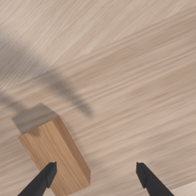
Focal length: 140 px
The depth of the block @ (60, 150) is 20.0 cm.
